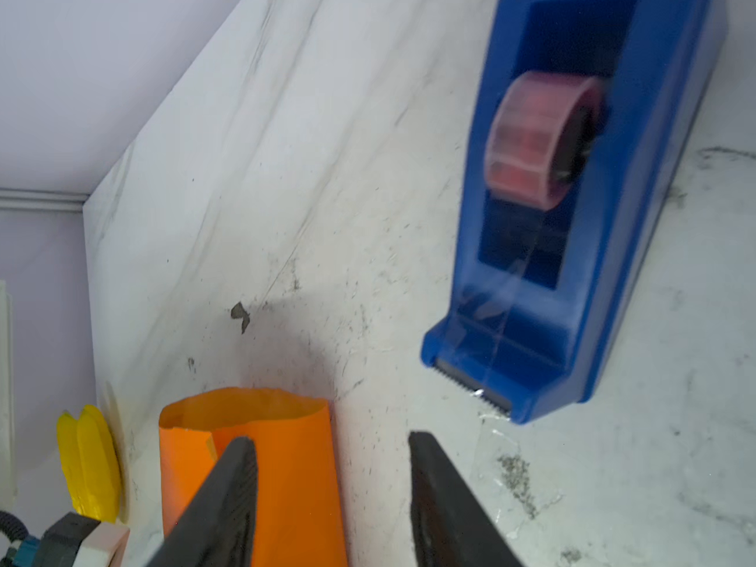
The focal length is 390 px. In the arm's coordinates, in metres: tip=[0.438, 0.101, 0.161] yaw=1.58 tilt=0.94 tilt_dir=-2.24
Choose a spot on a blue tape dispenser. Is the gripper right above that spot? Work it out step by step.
Blue tape dispenser: pixel (670, 133)
Spot straight below the gripper: (466, 385)
Offset right in the image ≈ 0.059 m
Offset up in the image ≈ 0.079 m
Image right, in the arm's axes = (cos(yaw), sin(yaw)) = (cos(1.58), sin(1.58)) = (-0.009, 1.000)
Image up, in the arm's axes = (-sin(yaw), cos(yaw)) = (-1.000, -0.009)
Move = offset right · image right + offset up · image up = 0.059 · (-0.009, 1.000) + 0.079 · (-1.000, -0.009) = (-0.080, 0.058) m
Target = tip + move = (0.438, 0.101) + (-0.080, 0.058) = (0.358, 0.159) m
Length of the move = √((-0.080)² + 0.058²) = 0.099 m
Lined up (within 0.02 m)? 0.099 ≥ 0.02, so no
